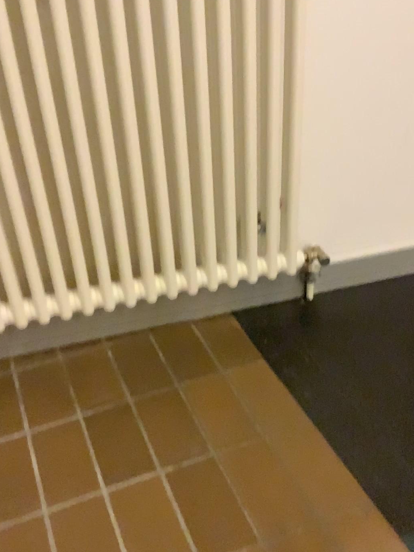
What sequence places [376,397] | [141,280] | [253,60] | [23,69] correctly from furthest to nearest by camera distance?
[141,280] > [376,397] > [253,60] > [23,69]

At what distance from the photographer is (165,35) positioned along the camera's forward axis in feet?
3.91

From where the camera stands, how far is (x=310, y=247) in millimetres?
1517

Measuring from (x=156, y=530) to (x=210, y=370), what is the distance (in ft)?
1.27

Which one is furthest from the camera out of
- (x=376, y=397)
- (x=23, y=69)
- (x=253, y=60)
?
(x=376, y=397)

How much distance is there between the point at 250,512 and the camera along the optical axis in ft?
3.50

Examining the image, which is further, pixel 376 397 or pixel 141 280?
pixel 141 280

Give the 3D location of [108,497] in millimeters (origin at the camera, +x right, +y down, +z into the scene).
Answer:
(-169, 380, 1091)

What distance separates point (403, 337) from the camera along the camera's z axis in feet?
4.72

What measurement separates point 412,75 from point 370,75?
10 centimetres

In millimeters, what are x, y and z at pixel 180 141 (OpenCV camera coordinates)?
(-49, -249, 1216)

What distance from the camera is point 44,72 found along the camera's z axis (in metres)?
1.11

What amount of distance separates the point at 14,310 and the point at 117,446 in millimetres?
371

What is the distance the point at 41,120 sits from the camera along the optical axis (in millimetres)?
1147

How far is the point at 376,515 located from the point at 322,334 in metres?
0.49

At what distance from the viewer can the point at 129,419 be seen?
4.08ft

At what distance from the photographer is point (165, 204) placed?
1.29 metres

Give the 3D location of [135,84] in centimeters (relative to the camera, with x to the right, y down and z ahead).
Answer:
(-13, -34, 116)

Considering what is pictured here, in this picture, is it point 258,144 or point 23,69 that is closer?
point 23,69

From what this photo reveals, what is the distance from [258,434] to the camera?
1209mm

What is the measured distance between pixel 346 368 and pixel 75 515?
2.04 feet

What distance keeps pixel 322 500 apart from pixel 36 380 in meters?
0.67
